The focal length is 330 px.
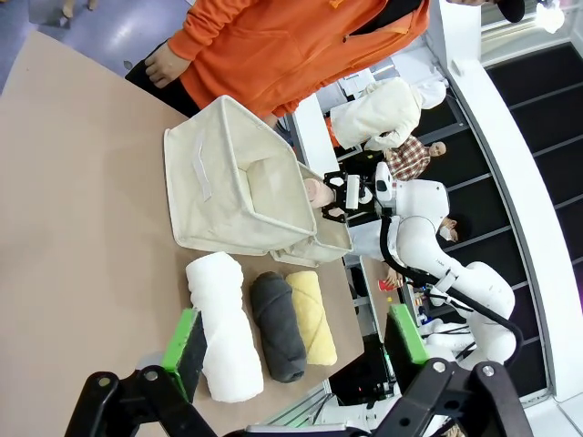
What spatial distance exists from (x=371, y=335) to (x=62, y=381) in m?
2.08

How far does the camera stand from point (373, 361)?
194.1 cm

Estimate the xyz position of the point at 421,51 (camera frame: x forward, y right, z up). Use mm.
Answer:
(3650, 1690, 2234)

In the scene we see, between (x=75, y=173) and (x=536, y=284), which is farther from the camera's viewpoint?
(x=536, y=284)

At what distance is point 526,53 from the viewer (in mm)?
3459

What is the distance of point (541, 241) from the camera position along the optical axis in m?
3.36

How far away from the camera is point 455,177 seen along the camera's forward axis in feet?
13.88

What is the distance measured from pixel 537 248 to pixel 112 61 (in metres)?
4.70

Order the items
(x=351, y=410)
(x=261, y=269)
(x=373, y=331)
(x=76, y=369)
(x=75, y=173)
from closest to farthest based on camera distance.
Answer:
(x=76, y=369), (x=75, y=173), (x=261, y=269), (x=351, y=410), (x=373, y=331)

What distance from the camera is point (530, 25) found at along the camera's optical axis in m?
3.22

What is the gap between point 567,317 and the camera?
2.94 metres

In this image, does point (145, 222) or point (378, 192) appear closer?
point (145, 222)

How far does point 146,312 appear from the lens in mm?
394

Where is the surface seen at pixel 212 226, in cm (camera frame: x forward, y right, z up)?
(47.9, -11.6, -0.4)

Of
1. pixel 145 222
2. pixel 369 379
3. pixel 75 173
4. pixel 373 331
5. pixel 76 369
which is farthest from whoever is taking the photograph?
pixel 373 331

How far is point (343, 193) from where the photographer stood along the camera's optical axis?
808 mm

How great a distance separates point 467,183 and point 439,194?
405.8 cm

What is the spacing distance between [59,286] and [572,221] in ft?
15.74

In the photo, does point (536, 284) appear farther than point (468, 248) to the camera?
No

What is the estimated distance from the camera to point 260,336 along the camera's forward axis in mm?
609

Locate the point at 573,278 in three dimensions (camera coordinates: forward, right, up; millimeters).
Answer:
(3008, 3545, -683)

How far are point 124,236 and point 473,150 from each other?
4741mm

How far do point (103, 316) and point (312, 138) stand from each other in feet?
4.59
